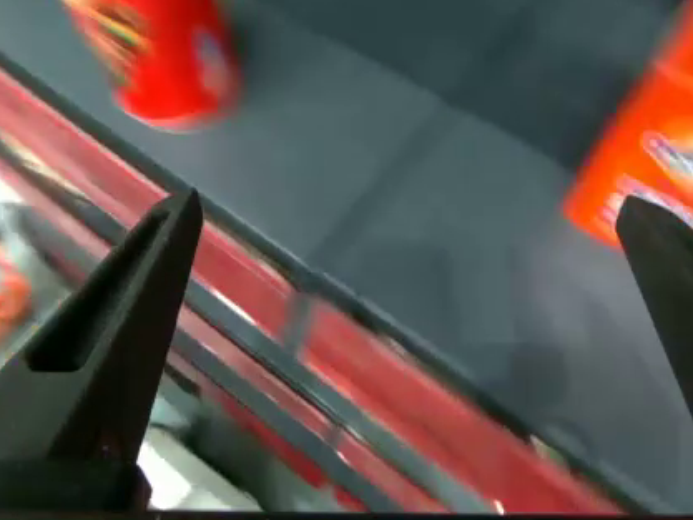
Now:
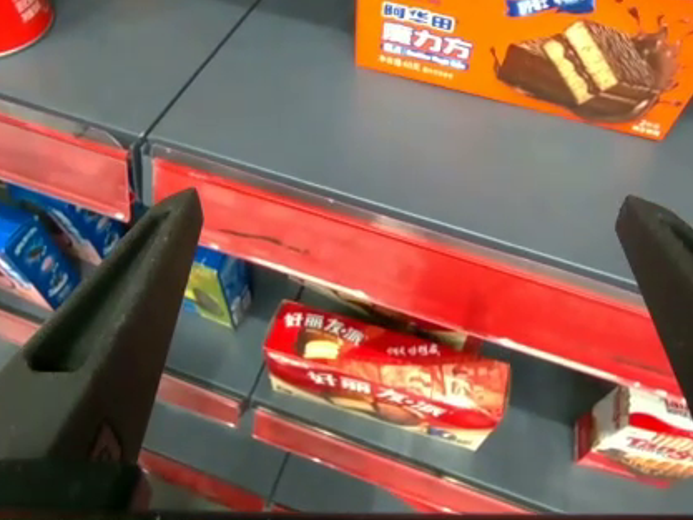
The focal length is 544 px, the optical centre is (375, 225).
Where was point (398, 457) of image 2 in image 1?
out of view
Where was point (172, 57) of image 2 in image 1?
[352, 158]
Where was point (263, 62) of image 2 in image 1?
[452, 186]
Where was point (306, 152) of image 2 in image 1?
[485, 333]
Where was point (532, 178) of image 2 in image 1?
out of view
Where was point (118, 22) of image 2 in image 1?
[301, 97]
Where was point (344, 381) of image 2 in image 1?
hidden
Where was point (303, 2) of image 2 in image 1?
[509, 104]
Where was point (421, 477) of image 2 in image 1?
out of view
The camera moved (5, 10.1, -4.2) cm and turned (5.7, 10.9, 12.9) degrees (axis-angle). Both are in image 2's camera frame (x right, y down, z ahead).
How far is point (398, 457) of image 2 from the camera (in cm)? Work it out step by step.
Match in image 1: out of view, so can't triangulate
Depth by eye: about 58.8 cm
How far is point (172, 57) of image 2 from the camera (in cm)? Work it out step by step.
Match in image 1: (352, 158)
Lens distortion: small
Without the rotation = (352, 158) rotated by (-5.7, -10.9, -12.9) degrees = (239, 230)
Shift in y = 230 - 57 = 173 px
Pixels from centre = 230 - 225 = 5 px
Depth = (focal length * move down - pixels from centre * move ahead) / shift = (544 * 10.1 - 5 * (-4.2)) / 173 = (5494.4 - (-21)) / 173 = 5515.4 / 173 = 31.9 cm
